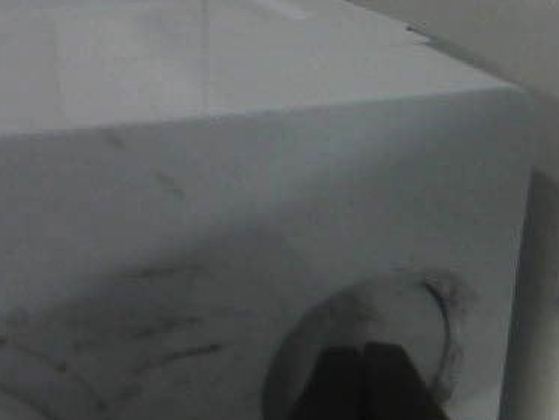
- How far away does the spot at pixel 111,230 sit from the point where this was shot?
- 96 mm
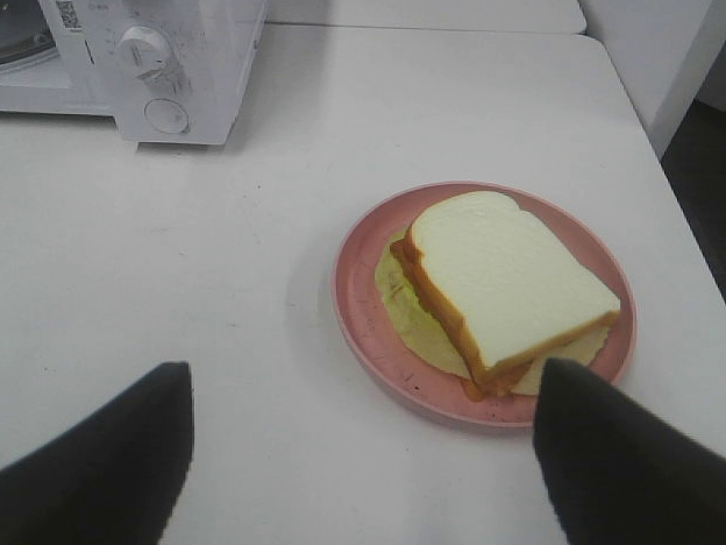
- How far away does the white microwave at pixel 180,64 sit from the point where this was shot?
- 450 mm
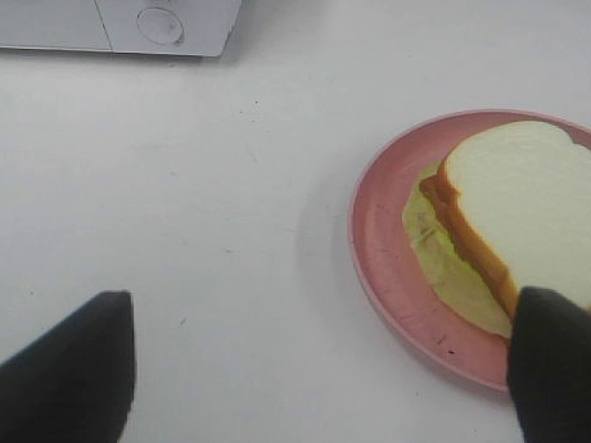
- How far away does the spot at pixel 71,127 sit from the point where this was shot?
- 506 mm
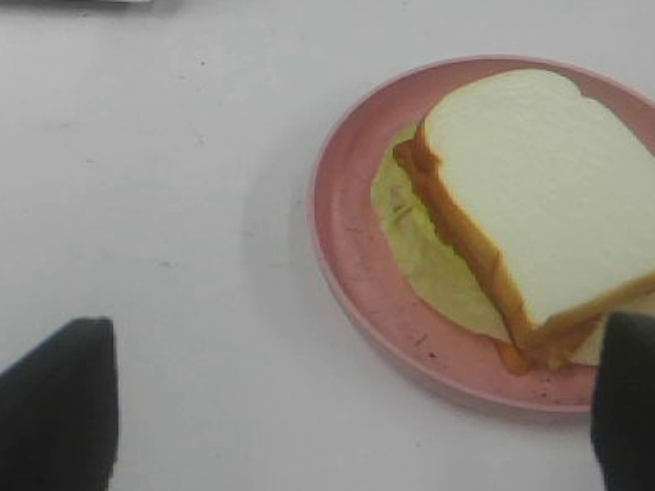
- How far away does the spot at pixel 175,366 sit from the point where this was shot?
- 386 mm
